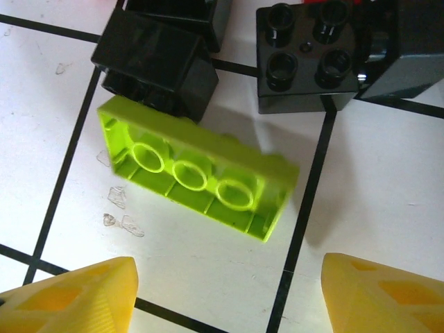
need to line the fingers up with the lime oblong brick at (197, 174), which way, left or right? left
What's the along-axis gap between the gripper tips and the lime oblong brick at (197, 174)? 0.015 meters
